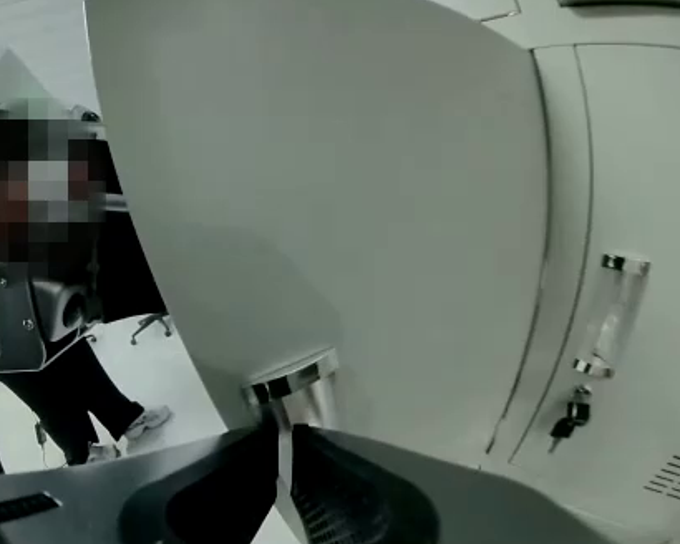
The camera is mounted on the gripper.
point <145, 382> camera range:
124 centimeters
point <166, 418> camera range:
96 centimeters
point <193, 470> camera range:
5 centimeters
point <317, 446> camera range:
8 centimeters
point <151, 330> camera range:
194 centimeters
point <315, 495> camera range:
7 centimeters
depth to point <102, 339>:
195 centimeters
